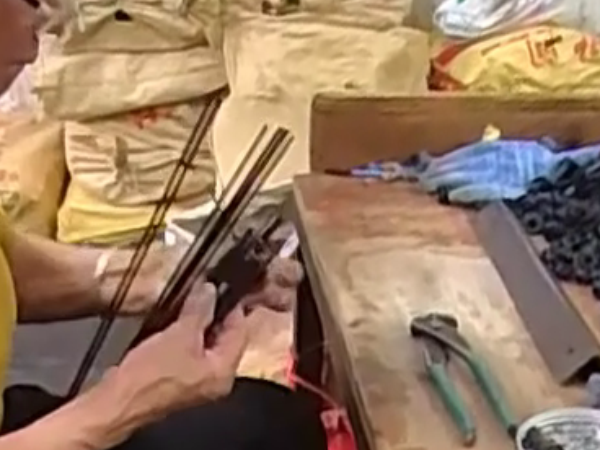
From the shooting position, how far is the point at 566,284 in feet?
2.99

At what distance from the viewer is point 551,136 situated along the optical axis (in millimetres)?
1141

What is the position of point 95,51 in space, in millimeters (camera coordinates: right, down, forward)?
(-426, -361, 2285)

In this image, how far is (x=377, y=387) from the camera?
77.7cm

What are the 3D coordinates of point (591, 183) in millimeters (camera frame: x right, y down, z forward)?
(278, -40, 1071)

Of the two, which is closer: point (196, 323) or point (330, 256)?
point (196, 323)

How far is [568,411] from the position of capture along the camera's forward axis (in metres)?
0.74

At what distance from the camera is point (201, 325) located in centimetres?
81.1

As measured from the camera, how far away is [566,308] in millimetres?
871

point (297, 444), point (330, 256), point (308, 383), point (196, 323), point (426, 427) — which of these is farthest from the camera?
point (308, 383)

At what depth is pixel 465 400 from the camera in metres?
0.76

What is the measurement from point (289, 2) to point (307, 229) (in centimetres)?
133.2

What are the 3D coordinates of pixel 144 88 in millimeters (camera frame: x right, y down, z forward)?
(-323, -282, 2278)

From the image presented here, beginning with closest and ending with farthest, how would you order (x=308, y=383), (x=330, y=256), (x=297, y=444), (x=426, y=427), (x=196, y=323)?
(x=426, y=427), (x=196, y=323), (x=297, y=444), (x=330, y=256), (x=308, y=383)

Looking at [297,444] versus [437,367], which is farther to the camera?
[297,444]

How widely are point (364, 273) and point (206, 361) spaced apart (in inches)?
8.91

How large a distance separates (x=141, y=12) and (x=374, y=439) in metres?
1.72

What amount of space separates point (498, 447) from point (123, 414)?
246mm

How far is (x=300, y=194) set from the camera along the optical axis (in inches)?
43.89

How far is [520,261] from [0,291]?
1.421 ft

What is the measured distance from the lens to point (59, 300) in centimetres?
98.2

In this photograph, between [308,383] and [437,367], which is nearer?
[437,367]

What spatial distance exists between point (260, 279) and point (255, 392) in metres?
0.11
